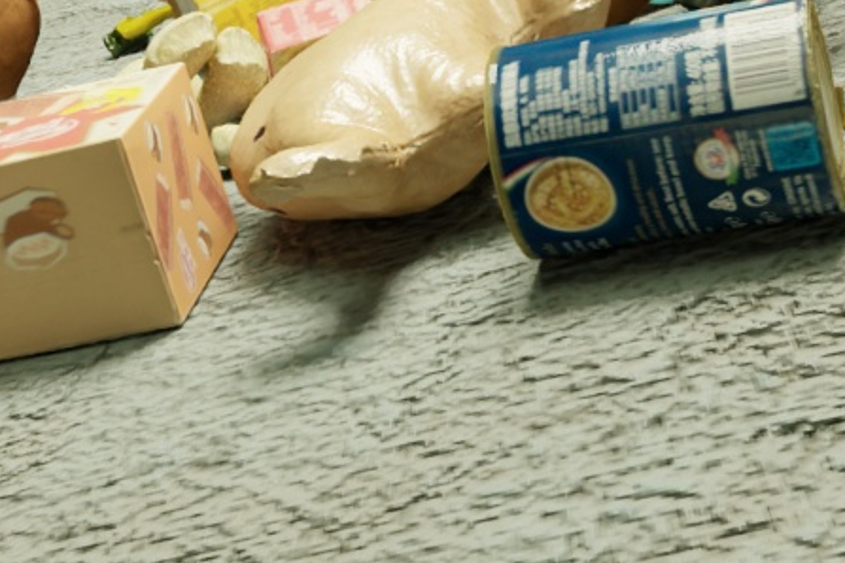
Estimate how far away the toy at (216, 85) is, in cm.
77.9
